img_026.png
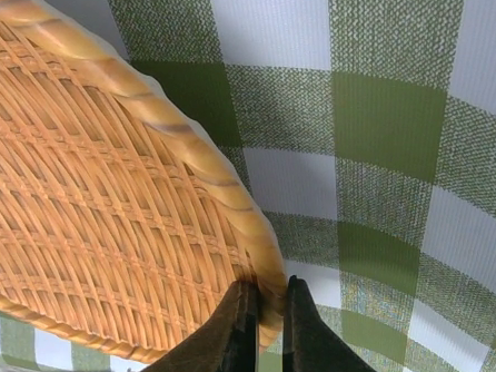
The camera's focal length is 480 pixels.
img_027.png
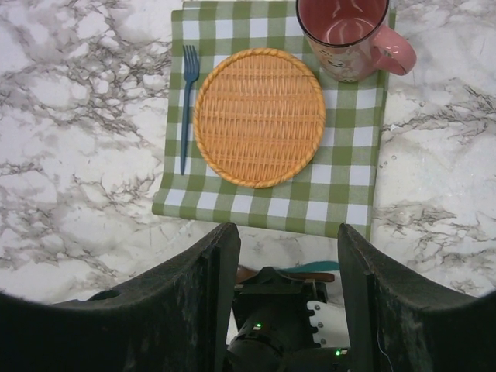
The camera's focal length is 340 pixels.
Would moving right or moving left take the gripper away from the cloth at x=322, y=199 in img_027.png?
left
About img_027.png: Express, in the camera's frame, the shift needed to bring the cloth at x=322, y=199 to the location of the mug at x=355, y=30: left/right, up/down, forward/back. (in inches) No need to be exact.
right 1in, then up 8in, then back 1in
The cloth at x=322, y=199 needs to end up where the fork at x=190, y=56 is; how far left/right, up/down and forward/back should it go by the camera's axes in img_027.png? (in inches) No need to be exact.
left 7in, then up 8in, then forward 2in
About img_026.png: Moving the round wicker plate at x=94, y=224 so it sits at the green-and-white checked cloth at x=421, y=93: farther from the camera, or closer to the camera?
closer
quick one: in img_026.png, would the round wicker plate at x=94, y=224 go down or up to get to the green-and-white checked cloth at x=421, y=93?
up
